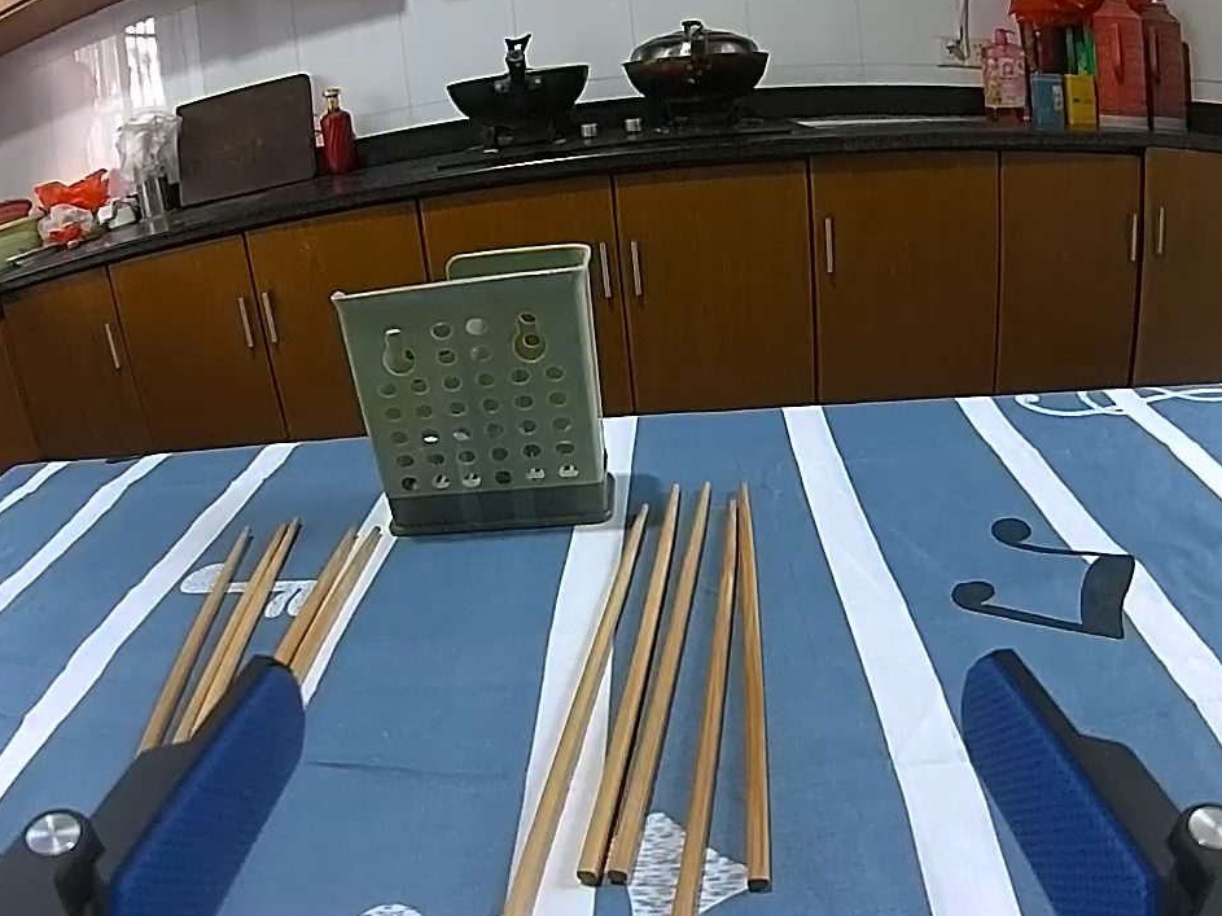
I'm curious how wide the grey-green perforated utensil holder at [477, 367] is. Give it in centimeters. Digits only. 13.1
Which is closer to where the photo was taken from, the bamboo chopstick at [627, 835] or the grey-green perforated utensil holder at [477, 367]? bamboo chopstick
Estimate how far the bamboo chopstick at [627, 835] lies from the wooden chopstick at [534, 853] in the physical scene. Give it in centimeters. Digits only. 3.2
For this image, determine the depth of the wooden chopstick at [534, 853]. Give it in centimeters. Digits only. 23.8
